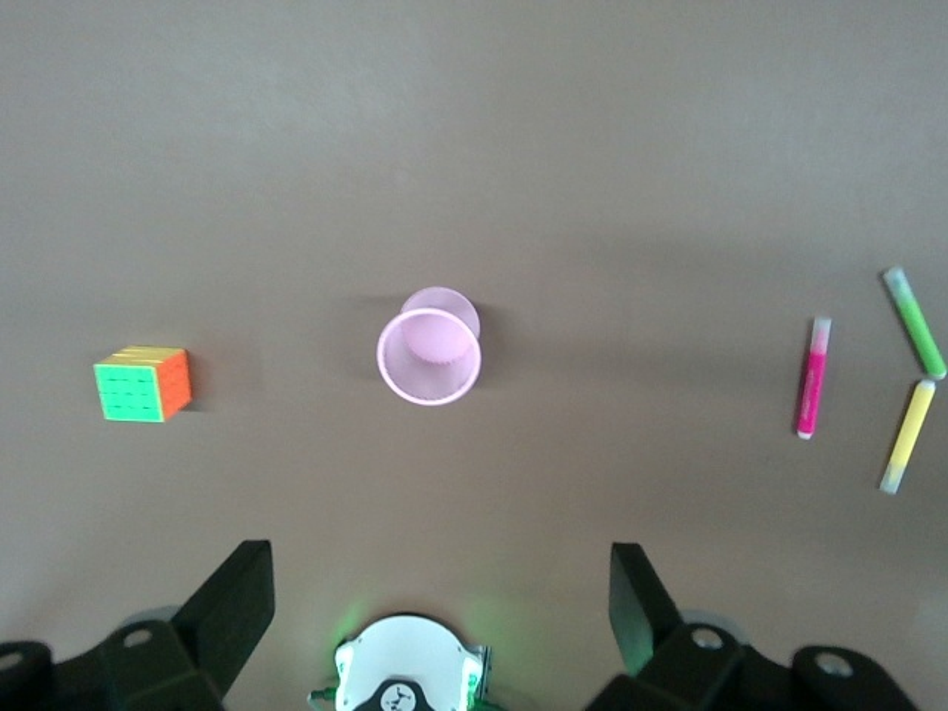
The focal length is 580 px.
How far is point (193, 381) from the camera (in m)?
0.62
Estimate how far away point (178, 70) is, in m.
0.52
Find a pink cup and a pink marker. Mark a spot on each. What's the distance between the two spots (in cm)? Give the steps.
Pink cup: at (430, 348), depth ~ 59.2 cm
Pink marker: at (821, 325), depth ~ 58.0 cm
Gap across the image ~ 39.9 cm
Depth gap = 59.2 - 58.0 = 1.2 cm
Total distance = sqrt(gap across the image**2 + depth gap**2) = sqrt(39.9**2 + 1.2**2) = 39.9 cm
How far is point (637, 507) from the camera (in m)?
0.66
